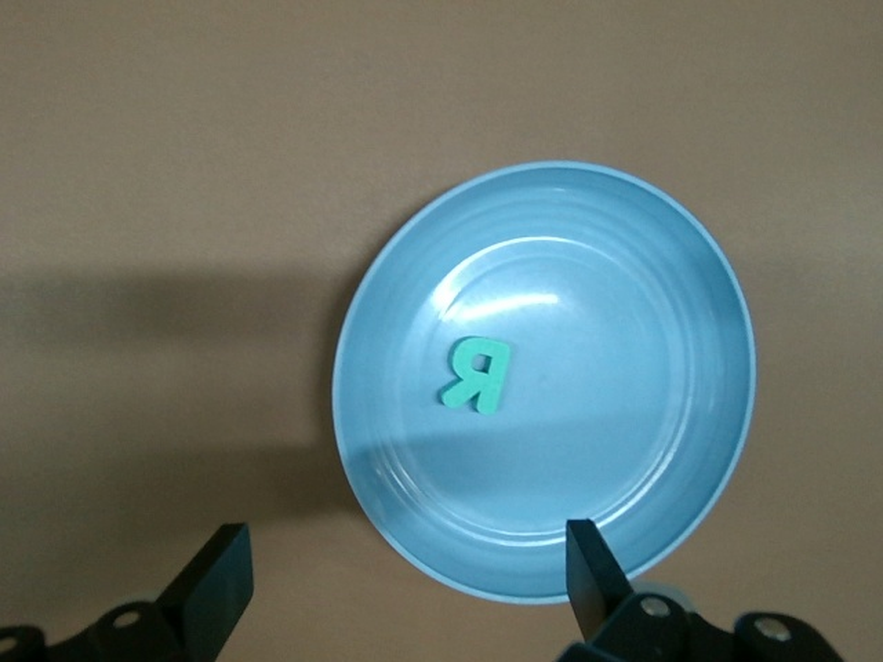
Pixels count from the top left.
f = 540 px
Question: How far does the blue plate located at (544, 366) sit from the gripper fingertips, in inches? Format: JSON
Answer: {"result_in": 4.5}

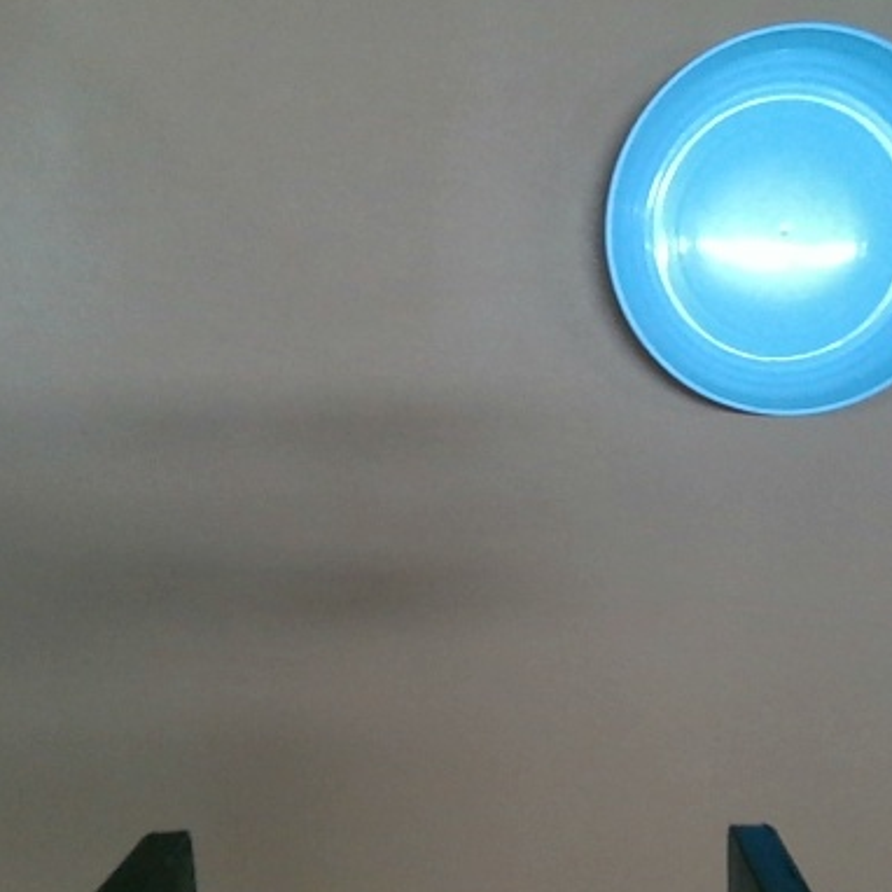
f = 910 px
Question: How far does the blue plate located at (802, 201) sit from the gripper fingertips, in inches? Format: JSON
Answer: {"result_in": 16.7}

